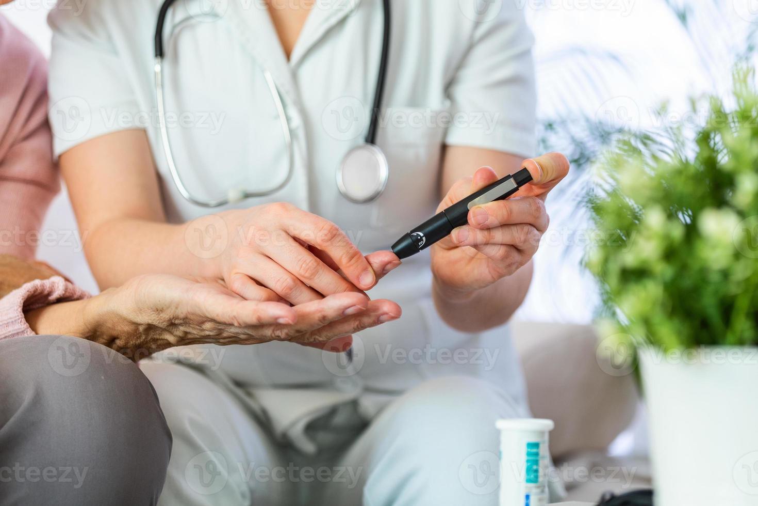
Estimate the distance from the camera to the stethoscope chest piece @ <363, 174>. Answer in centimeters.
80.0 cm
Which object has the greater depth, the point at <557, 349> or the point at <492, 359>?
The point at <557, 349>
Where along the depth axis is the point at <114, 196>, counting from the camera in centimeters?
79.9 cm
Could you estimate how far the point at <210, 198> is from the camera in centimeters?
82.5 cm
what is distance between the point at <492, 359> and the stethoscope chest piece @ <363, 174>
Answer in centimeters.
18.5 cm
